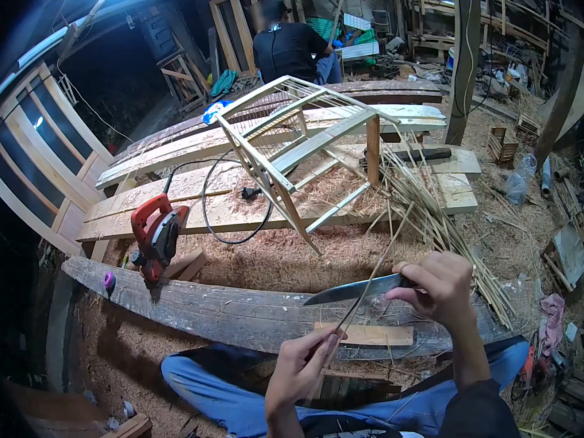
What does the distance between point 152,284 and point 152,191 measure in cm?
43.0

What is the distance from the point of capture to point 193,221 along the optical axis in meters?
0.635

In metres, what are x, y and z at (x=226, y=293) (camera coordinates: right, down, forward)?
(-0.150, 0.165, 0.470)

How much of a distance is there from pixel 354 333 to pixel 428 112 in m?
0.742

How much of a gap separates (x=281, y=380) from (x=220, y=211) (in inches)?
19.48

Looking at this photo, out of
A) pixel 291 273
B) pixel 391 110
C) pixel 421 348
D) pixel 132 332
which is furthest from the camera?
pixel 132 332

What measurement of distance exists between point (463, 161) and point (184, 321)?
2.838 ft

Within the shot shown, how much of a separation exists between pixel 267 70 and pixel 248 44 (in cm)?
153.6

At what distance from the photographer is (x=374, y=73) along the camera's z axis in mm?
1775

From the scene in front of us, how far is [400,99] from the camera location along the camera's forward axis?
0.835m

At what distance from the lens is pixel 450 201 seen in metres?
0.452

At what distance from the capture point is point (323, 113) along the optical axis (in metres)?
0.734

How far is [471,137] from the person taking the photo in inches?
46.50

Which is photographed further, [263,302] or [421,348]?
[263,302]

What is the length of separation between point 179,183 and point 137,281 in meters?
0.377

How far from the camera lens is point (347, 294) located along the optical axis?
24.3 cm

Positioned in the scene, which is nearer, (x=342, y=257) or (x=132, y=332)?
(x=342, y=257)

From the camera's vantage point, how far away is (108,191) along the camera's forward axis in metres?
1.140

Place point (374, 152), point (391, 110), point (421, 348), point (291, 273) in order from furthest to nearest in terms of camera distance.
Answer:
point (291, 273) > point (391, 110) > point (374, 152) > point (421, 348)

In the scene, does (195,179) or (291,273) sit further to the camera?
(291,273)

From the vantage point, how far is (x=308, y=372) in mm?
232

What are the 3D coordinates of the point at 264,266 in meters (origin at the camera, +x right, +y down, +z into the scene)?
(-0.116, 0.195, 0.912)

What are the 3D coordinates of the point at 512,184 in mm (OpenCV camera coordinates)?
(1253, -208, 802)
